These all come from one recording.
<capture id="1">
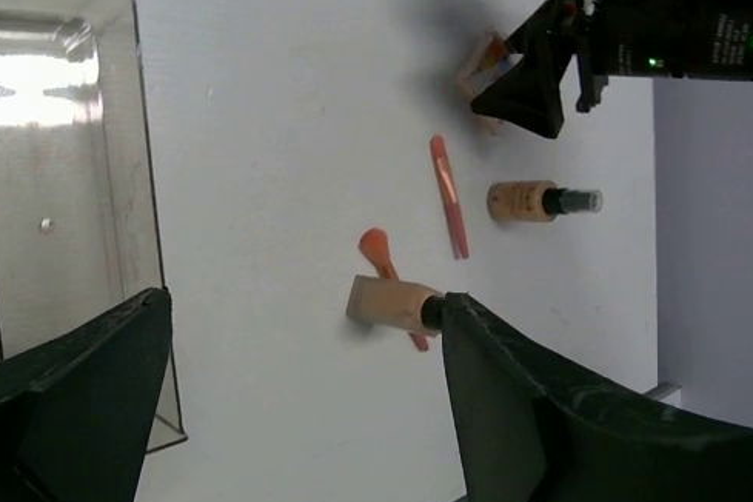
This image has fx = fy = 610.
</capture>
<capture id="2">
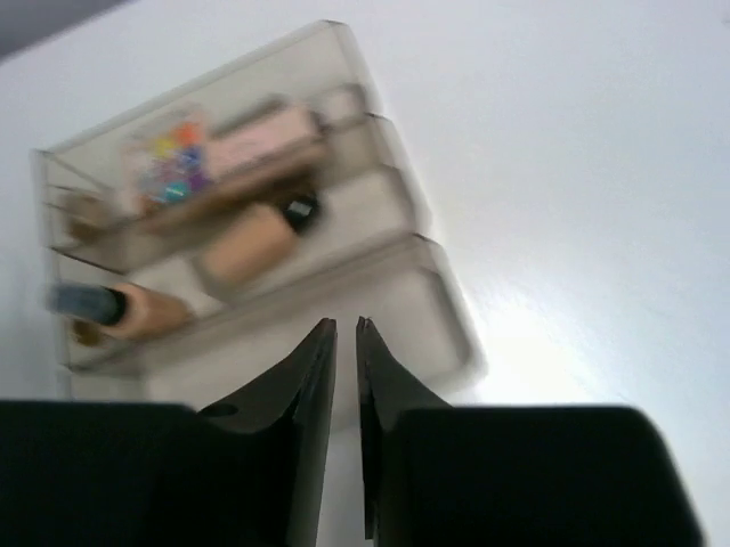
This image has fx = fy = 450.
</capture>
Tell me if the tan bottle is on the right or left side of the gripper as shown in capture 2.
left
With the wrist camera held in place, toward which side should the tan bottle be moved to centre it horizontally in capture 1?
left
